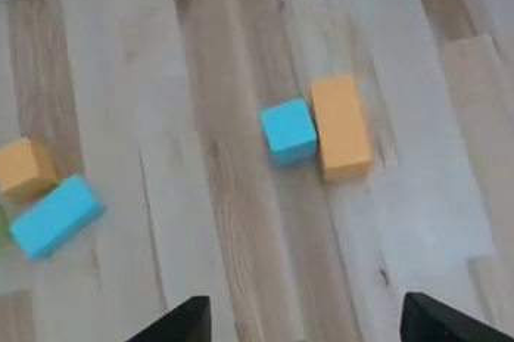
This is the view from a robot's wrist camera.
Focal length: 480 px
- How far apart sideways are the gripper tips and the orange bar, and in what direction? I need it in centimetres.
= right by 3.8
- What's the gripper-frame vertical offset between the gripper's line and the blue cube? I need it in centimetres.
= up by 1.2
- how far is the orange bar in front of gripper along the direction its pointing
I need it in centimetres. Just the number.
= 20.8
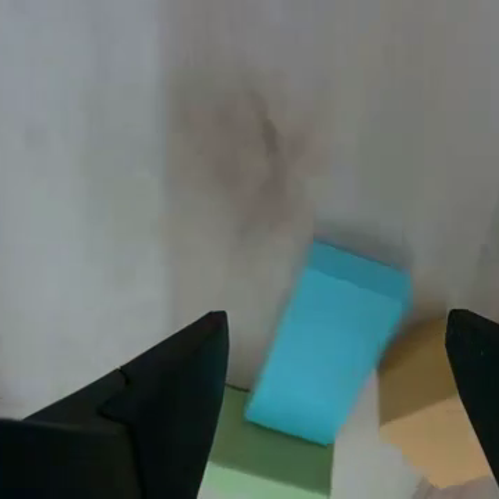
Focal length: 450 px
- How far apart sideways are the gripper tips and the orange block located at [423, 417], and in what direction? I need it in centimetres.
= right by 2.2
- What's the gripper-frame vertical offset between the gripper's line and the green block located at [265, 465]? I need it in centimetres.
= down by 4.9
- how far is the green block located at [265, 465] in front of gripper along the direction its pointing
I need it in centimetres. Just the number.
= 0.8
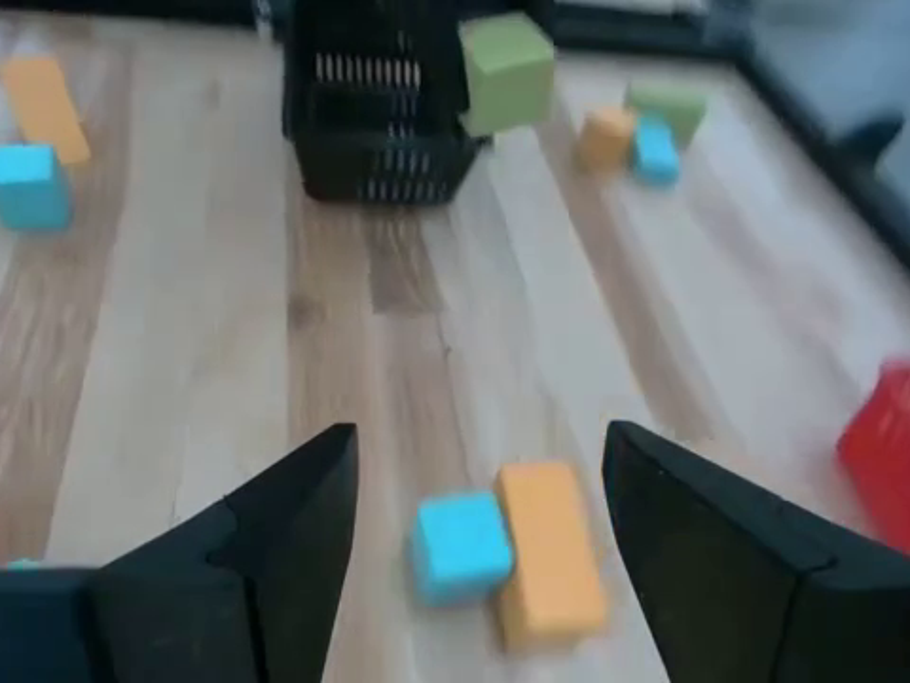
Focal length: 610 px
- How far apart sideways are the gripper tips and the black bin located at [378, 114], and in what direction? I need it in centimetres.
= left by 4.5
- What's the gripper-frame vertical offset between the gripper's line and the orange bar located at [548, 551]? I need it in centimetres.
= down by 9.1
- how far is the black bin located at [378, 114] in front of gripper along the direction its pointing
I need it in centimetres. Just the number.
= 36.1
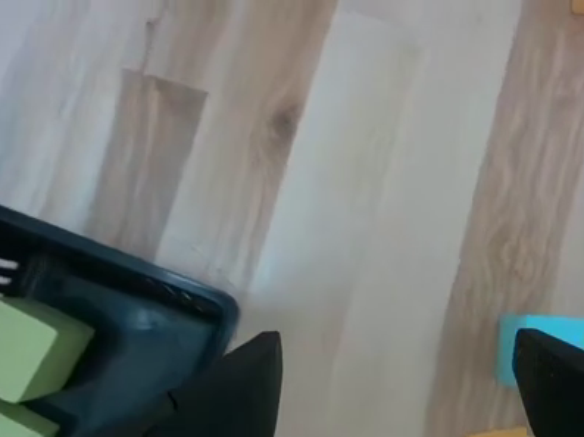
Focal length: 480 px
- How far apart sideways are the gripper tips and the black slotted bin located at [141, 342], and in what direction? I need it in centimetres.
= left by 10.1
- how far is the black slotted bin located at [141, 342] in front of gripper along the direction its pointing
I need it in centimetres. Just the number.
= 8.4
